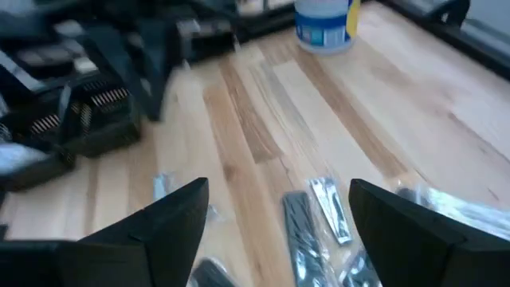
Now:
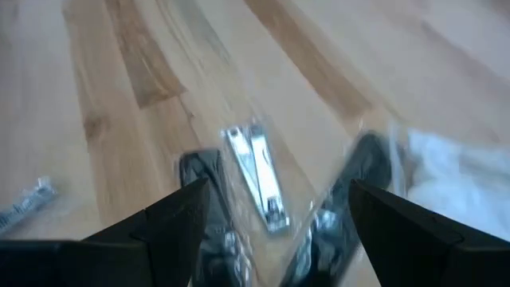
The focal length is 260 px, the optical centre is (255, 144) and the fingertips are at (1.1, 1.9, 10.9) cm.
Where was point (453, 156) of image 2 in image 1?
[460, 207]
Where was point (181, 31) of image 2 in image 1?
[277, 112]
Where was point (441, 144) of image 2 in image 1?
[452, 199]
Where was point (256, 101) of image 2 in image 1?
[329, 162]
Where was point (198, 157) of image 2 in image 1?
[293, 196]
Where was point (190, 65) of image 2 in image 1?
[285, 137]
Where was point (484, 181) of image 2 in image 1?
[479, 225]
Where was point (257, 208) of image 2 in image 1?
[331, 228]
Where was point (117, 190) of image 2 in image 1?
[246, 213]
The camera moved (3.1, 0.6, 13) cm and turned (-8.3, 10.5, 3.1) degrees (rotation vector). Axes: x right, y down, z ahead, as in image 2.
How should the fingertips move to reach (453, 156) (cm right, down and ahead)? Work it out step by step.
Match in image 1: (460, 207)
Lens distortion: small
Without the rotation = (460, 207) rotated by (8.3, -10.5, -3.1) degrees = (390, 155)
Shift in x = 390 - 453 = -63 px
Pixels from centre = 390 - 255 = 135 px
Depth = (focal length × move right - pixels from centre × move ahead) / shift = (260 × 3.1 - 135 × 13) / (-63) = (806 - 1755) / (-63) = -949 / (-63) = 15.1 cm
Right of the camera ≈ 11.7 cm
Down from the camera ≈ 0.7 cm
From the fingertips = (right, down, depth) - fingertips = (11.7, 0.7, 15.1) - (1.1, 1.9, 10.9) = (10.6, -1.2, 4.2) cm
Would closing now pinch that exact spot? no
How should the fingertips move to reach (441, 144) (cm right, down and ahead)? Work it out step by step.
Match in image 1: (452, 199)
Lens distortion: small
Without the rotation = (452, 199) rotated by (8.3, -10.5, -3.1) degrees = (384, 149)
Shift in x = 384 - 441 = -57 px
Pixels from centre = 384 - 255 = 129 px
Depth = (focal length × move right - pixels from centre × move ahead) / shift = (260 × 3.1 - 129 × 13) / (-57) = (806 - 1677) / (-57) = -871 / (-57) = 15.3 cm
Right of the camera ≈ 11.1 cm
Down from the camera ≈ 0.0 cm
From the fingertips = (right, down, depth) - fingertips = (11.1, 0.0, 15.3) - (1.1, 1.9, 10.9) = (10.0, -1.9, 4.4) cm
Would closing now pinch that exact spot? no
